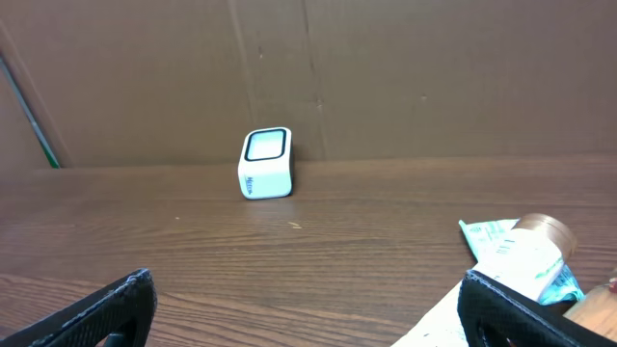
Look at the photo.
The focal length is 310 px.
Input: How far from the camera would you say the green packet is?
a: 67.3 centimetres b: 128.4 centimetres c: 35.3 centimetres d: 18.5 centimetres
Output: c
Input: For alignment with the green packet, would you move the gripper left or right?
a: right b: left
Output: a
